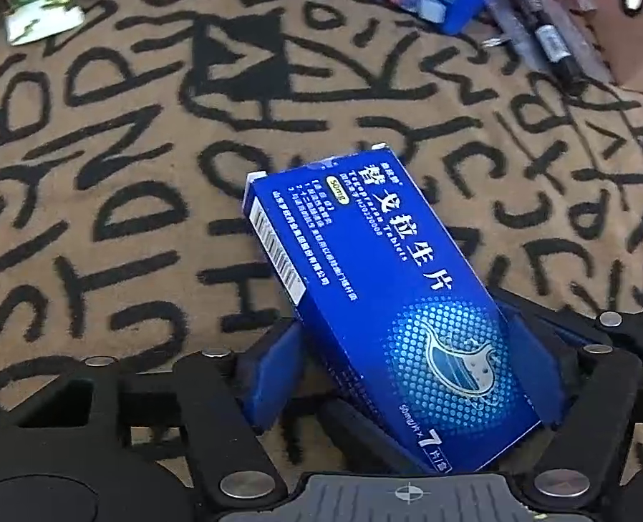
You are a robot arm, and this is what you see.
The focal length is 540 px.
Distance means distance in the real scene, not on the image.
distance the point at column 529, row 205 and the point at column 580, row 129 -> 6.6 centimetres.
Could you estimate how far the point at column 241, row 176 is from the camera? -> 19.9 centimetres.
How far is the point at column 358, row 20 from where the picture was taken? -> 24.7 centimetres.
When you look at this photo, can you tell me which of the two, the point at column 580, row 129 or the point at column 54, row 412, is positioned farther away from the camera that took it? -> The point at column 580, row 129.
